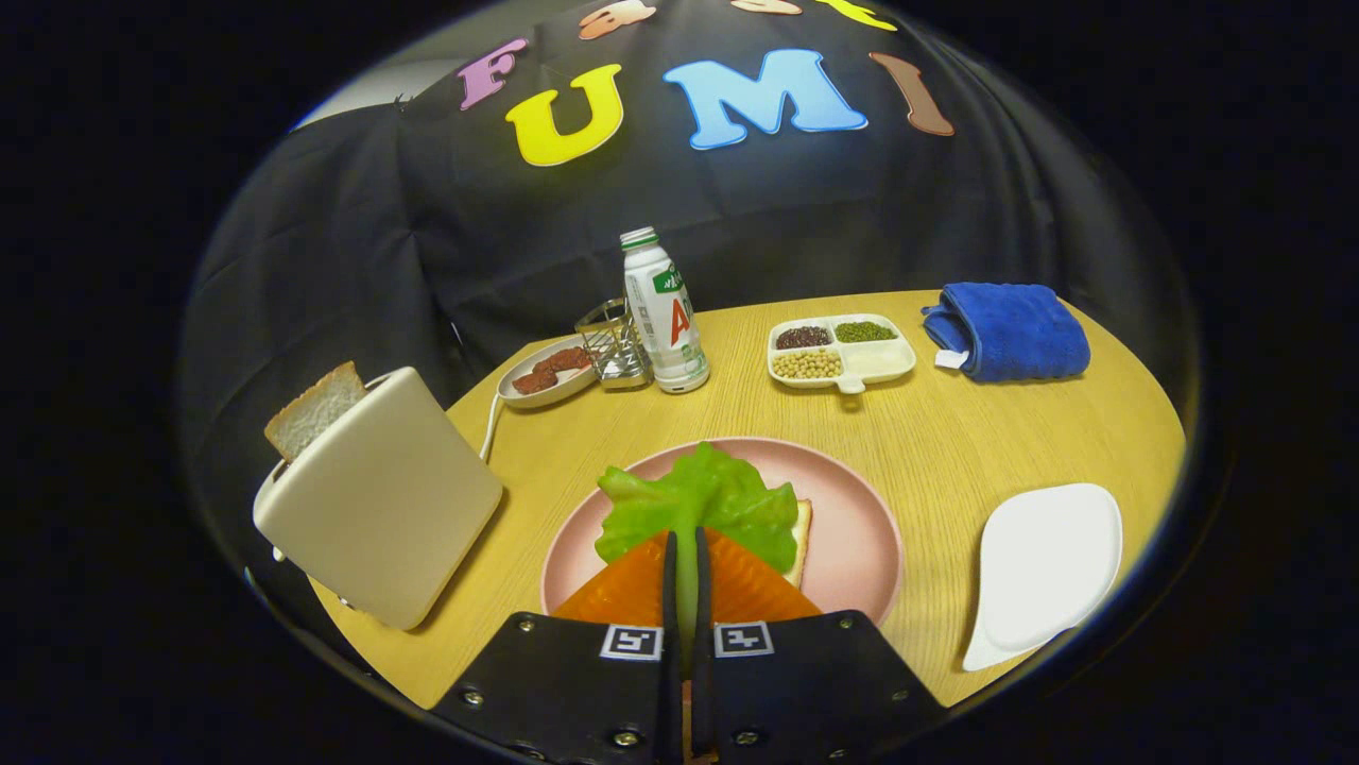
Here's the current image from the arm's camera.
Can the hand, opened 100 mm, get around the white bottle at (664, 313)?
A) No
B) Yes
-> B)
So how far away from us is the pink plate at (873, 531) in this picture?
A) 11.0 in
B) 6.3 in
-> B)
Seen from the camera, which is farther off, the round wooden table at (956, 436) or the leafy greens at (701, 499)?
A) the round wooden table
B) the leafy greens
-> A)
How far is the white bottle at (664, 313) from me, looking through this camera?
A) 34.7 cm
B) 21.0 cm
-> A)
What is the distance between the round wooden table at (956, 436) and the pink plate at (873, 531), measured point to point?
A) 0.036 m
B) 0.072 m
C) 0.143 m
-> C)
